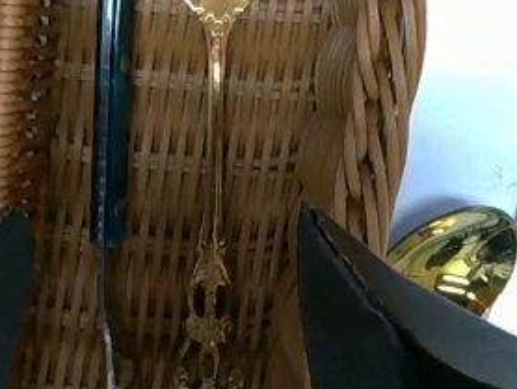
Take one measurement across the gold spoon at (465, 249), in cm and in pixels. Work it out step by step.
True span: about 3.3 cm
Edge pixels: (419, 225), (511, 274)
Span in pixels = sqrt((511 - 419)^2 + (274 - 225)^2) = 104 px
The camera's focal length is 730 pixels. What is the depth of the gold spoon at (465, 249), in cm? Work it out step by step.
Depth = focal length * true span / span in pixels = 730 * 3.3 / 104 = 23.2 cm
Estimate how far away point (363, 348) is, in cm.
9.4
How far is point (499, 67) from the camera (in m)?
0.25
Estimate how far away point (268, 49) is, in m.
0.24
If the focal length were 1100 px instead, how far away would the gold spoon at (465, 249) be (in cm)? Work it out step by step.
Depth = focal length * true span / span in pixels = 1100 * 3.3 / 104 = 34.9 cm
